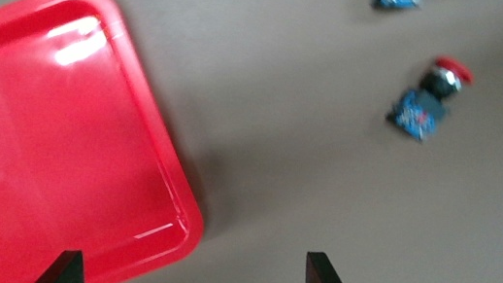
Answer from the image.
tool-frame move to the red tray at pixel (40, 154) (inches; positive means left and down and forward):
[+6.2, -0.4, +7.5]
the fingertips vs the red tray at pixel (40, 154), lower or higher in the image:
lower
